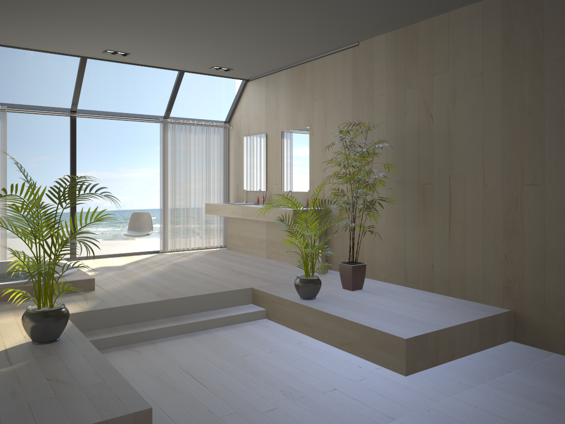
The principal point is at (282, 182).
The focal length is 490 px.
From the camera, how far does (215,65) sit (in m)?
6.90

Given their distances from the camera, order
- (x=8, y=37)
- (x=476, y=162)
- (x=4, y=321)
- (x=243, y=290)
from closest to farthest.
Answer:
1. (x=4, y=321)
2. (x=476, y=162)
3. (x=243, y=290)
4. (x=8, y=37)

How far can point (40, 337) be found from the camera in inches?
129

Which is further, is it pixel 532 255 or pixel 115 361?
pixel 532 255

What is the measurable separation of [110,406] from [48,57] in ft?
53.2

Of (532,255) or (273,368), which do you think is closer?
(273,368)

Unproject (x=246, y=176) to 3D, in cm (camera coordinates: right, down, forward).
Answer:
(-58, -10, 783)

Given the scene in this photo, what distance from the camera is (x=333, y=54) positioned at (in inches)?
241

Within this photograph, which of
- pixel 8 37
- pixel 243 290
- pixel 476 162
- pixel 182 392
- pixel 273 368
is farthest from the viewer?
pixel 8 37

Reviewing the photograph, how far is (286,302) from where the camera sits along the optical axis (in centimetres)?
462

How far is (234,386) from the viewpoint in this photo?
3.27 metres

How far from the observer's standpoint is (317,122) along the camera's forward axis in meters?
6.39

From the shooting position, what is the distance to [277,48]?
6004mm

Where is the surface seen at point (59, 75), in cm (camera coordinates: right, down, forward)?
(-743, -358, 1630)

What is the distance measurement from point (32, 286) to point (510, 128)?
4623 millimetres

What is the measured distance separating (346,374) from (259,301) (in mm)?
1692

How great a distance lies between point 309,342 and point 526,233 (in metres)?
2.05

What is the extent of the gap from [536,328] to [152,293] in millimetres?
3491

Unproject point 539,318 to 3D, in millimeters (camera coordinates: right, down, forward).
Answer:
(2115, 1118, 4013)

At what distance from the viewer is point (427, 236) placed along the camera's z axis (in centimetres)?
494

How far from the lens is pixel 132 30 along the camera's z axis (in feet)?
17.4

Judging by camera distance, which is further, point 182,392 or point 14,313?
point 14,313

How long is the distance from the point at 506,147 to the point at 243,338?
2.84m
